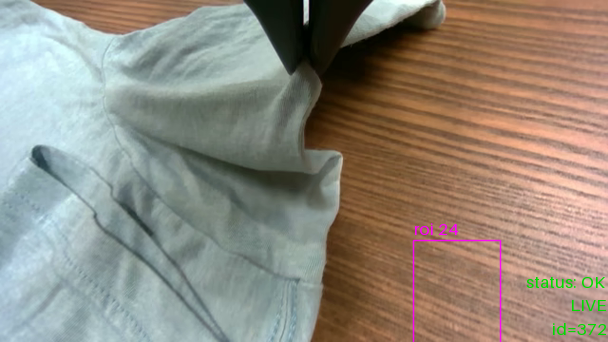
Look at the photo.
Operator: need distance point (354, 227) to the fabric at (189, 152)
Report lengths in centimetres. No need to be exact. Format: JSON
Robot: {"result_cm": 8}
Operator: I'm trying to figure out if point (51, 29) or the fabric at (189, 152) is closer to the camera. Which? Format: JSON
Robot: {"result": "fabric at (189, 152)"}
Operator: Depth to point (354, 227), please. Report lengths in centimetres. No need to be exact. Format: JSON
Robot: {"result_cm": 11}
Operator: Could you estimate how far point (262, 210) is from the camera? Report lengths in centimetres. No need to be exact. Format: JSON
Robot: {"result_cm": 12}
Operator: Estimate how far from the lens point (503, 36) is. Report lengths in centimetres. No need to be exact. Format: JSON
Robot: {"result_cm": 14}
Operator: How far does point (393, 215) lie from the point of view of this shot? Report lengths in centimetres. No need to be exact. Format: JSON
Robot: {"result_cm": 11}
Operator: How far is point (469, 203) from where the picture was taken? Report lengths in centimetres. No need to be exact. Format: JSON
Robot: {"result_cm": 10}
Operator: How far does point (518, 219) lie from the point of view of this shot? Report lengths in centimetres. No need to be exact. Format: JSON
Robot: {"result_cm": 10}
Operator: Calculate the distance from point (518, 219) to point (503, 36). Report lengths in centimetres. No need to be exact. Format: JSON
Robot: {"result_cm": 9}
